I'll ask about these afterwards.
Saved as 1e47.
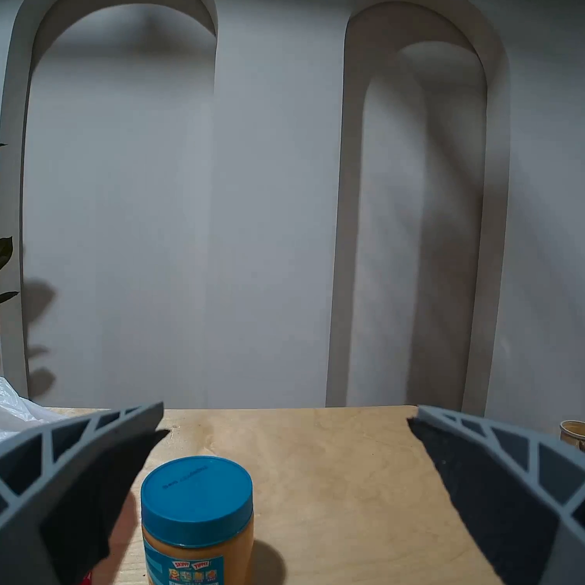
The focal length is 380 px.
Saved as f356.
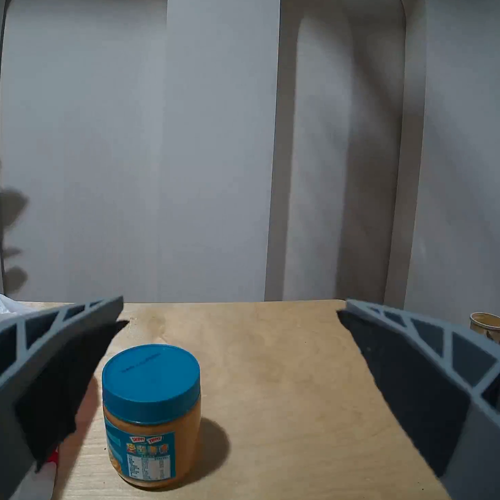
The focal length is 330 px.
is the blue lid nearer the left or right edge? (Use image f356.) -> left
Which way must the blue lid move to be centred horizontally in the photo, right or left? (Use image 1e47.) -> right
